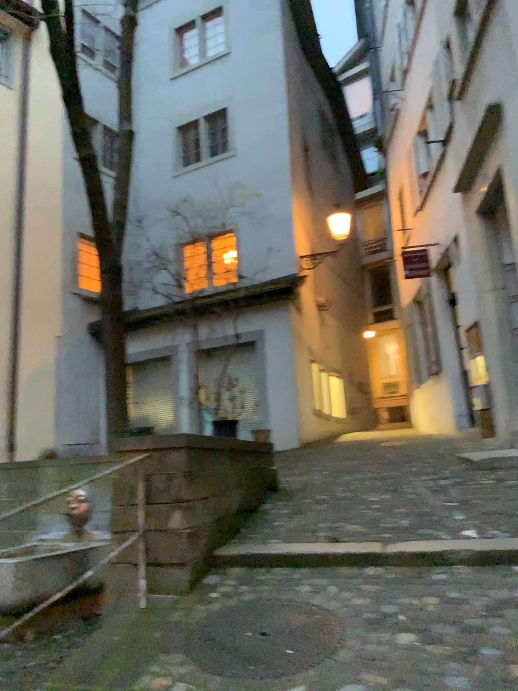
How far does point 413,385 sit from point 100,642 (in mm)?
2209

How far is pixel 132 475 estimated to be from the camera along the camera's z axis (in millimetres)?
3365

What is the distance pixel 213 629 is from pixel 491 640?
1.23 m

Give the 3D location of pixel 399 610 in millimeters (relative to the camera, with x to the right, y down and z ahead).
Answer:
(670, 1287, 2713)

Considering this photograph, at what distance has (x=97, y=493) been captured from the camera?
3.40 m

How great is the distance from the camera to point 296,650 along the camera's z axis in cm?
244

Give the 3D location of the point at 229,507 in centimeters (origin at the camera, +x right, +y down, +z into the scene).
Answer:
(-19, 114, 385)

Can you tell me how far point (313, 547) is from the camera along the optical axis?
3.46m

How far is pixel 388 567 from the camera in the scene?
322 cm

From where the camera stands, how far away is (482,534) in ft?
11.2

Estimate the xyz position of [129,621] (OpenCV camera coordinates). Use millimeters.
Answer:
(-637, 1404, 2846)

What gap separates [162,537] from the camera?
3416 millimetres

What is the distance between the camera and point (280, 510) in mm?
4438

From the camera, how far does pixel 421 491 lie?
4.64 m
